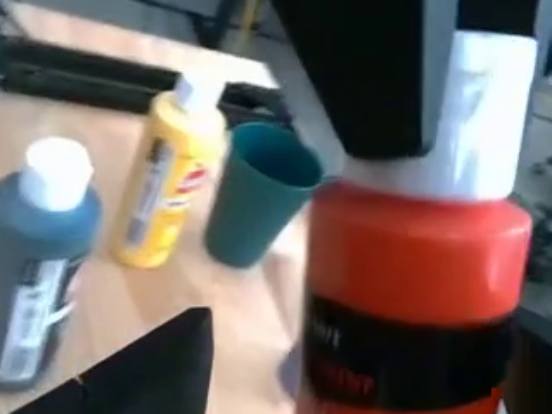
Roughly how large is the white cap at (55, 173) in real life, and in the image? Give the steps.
Real span ≈ 3.4 cm
Edge pixels: (45, 210), (66, 138)
Span in the image = √((66 - 45)² + (210 - 138)²) = 75 px
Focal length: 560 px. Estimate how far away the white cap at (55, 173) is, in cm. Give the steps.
Distance = focal length × real span / span in the image = 560 × 3.4 / 75 = 25.4 cm
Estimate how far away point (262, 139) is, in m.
0.471
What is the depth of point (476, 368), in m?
0.081
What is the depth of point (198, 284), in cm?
45.8
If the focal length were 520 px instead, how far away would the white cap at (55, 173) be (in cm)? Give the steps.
Distance = focal length × real span / span in the image = 520 × 3.4 / 75 = 23.6 cm
